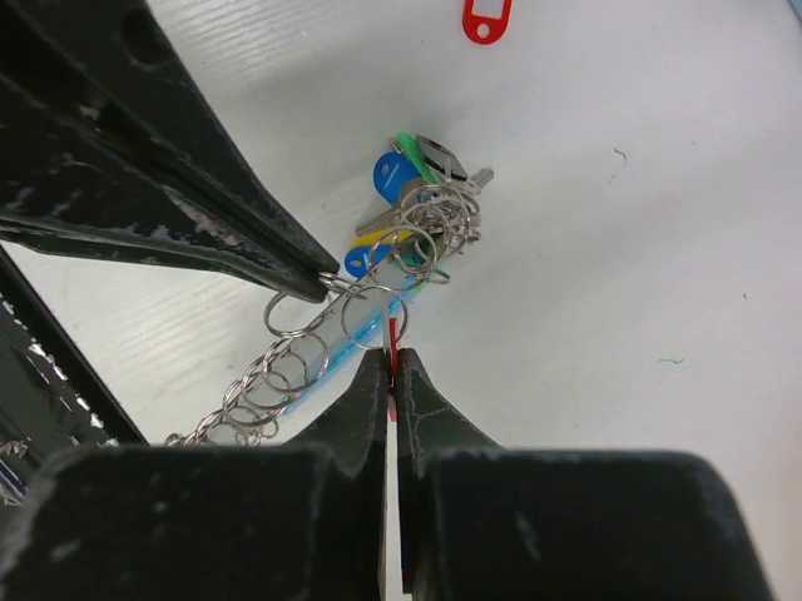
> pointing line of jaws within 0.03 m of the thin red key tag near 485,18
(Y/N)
N
